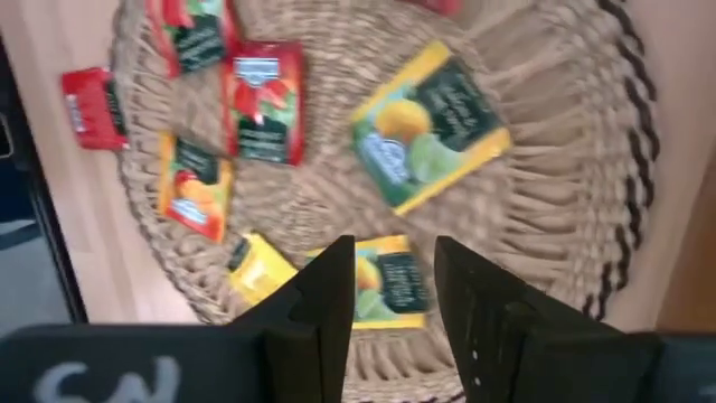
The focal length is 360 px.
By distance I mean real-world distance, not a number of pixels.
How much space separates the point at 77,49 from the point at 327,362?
35.2cm

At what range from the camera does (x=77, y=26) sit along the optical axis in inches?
11.38

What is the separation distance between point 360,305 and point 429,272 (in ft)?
0.18

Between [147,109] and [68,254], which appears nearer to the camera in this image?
[147,109]

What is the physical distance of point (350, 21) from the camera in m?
0.20

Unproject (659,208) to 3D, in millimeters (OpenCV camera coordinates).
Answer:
(150, 4, 178)

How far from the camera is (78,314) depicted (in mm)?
420

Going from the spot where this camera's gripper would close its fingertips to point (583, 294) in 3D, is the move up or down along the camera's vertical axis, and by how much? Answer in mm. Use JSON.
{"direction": "down", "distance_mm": 34}

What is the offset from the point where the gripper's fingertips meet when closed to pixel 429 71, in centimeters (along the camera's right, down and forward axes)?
(2.8, -8.7, 8.2)

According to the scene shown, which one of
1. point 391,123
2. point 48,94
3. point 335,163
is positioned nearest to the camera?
point 391,123

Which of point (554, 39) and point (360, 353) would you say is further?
point (360, 353)

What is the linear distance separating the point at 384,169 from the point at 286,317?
0.16 metres

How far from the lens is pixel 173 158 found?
0.917 feet

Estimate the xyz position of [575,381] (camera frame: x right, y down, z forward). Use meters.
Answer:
(0.030, 0.025, 0.049)

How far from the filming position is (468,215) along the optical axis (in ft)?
0.69

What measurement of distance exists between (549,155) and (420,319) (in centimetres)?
12.9

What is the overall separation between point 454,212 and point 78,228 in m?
0.39

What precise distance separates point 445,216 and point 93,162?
0.32 metres

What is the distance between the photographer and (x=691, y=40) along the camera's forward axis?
0.15 meters

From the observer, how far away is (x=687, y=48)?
15.7 centimetres

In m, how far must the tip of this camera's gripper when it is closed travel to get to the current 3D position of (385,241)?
0.12

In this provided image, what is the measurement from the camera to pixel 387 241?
23.1 centimetres

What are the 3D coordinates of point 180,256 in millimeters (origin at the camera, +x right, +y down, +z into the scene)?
(-155, 50, 321)

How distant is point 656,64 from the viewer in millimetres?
162

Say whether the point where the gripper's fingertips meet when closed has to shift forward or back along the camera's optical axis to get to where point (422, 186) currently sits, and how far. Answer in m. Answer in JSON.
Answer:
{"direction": "forward", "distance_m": 0.102}

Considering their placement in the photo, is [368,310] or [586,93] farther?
[368,310]

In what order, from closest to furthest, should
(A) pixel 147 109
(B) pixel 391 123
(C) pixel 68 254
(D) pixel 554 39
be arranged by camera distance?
(D) pixel 554 39 < (B) pixel 391 123 < (A) pixel 147 109 < (C) pixel 68 254
